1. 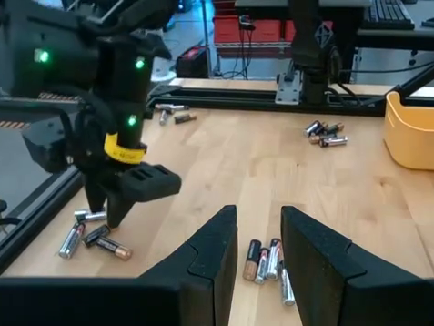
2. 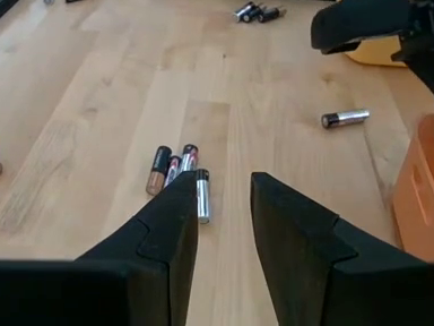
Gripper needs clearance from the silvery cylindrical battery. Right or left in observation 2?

left

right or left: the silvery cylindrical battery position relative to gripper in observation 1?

left

